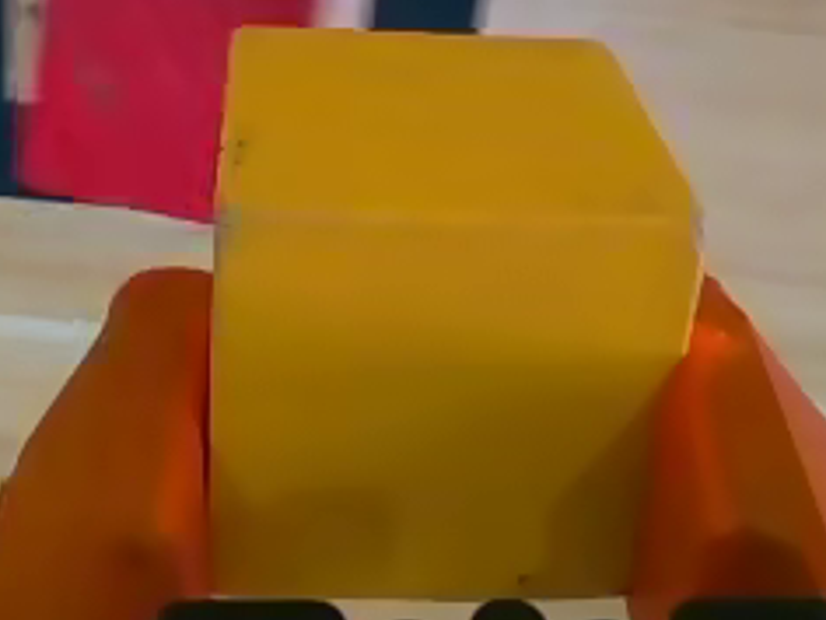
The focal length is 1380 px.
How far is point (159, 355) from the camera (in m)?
0.125
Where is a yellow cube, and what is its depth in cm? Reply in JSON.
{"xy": [460, 264], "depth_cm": 11.5}
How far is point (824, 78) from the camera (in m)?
0.241
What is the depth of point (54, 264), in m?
0.266
